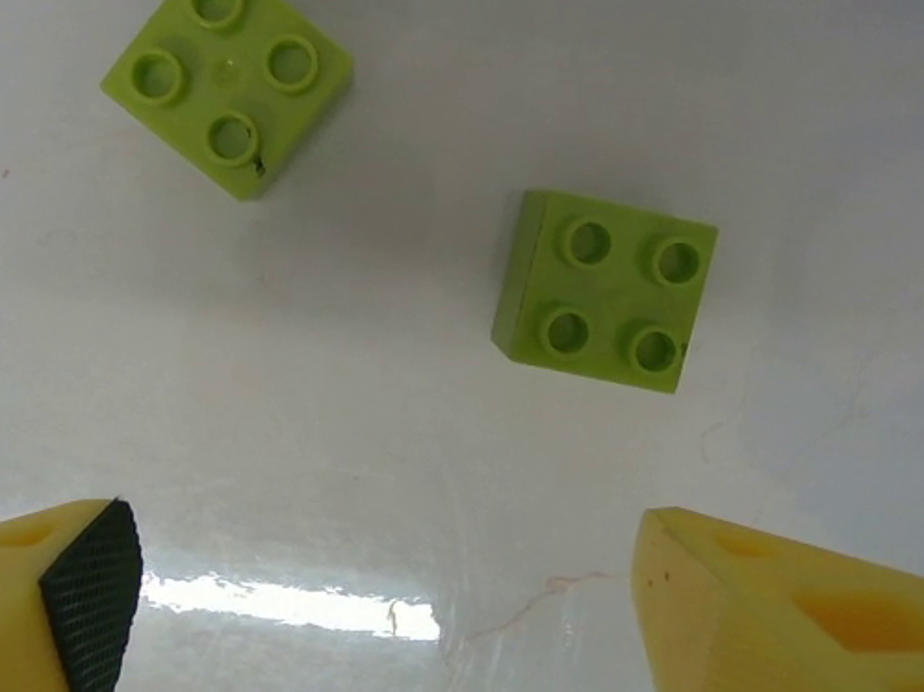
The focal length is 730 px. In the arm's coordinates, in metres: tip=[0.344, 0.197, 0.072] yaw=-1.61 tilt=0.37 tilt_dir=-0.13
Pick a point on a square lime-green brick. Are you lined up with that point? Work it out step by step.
Square lime-green brick: at (227, 73)
Going straight down, the gripper lands at: (373, 413)
Gap right in the image ≈ -0.027 m
Gap up in the image ≈ 0.064 m
Image right, in the arm's axes = (cos(yaw), sin(yaw)) = (cos(-1.61), sin(-1.61)) = (-0.039, -0.999)
Image up, in the arm's axes = (-sin(yaw), cos(yaw)) = (0.999, -0.039)
Move = gap right × image right + gap up × image up = -0.027 × (-0.039, -0.999) + 0.064 × (0.999, -0.039) = (0.065, 0.024) m
Goal = tip + move = (0.344, 0.197) + (0.065, 0.024) = (0.409, 0.221) m
Length of the move = √(0.065² + 0.024²) = 0.069 m
Lined up (within 0.02 m)? 0.069 ≥ 0.02, so no
